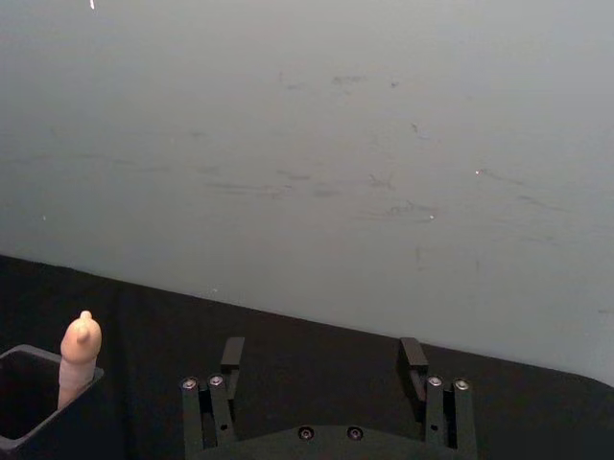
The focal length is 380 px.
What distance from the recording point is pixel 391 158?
1.299 ft

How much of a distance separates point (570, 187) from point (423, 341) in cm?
23.1

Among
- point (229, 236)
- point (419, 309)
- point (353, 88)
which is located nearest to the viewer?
point (353, 88)

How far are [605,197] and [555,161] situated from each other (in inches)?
2.27

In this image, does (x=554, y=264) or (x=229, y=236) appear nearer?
(x=554, y=264)

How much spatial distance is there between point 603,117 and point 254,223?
14.43 inches

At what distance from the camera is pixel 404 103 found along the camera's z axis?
374mm

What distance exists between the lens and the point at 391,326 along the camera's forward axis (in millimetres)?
464

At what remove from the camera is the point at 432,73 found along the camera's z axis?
0.358 metres

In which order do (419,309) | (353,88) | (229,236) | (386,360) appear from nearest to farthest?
(353,88) → (386,360) → (419,309) → (229,236)

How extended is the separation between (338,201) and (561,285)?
0.250 metres

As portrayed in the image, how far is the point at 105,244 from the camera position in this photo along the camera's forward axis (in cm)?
55.0

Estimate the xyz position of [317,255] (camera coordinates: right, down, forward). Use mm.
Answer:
(15, 30, 460)

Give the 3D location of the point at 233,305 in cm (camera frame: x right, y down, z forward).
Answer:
(-9.4, 9.9, 49.8)

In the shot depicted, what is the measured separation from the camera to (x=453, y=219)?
39.9cm

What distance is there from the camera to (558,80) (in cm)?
33.2

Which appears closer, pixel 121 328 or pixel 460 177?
pixel 460 177

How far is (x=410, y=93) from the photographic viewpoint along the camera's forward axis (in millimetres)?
370

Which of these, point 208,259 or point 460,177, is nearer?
point 460,177

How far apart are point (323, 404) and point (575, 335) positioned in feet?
0.928

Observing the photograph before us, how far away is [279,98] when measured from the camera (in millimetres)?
408

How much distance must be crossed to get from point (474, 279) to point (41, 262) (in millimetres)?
632

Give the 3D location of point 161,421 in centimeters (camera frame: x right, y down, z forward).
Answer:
(-13.3, 17.7, 34.8)
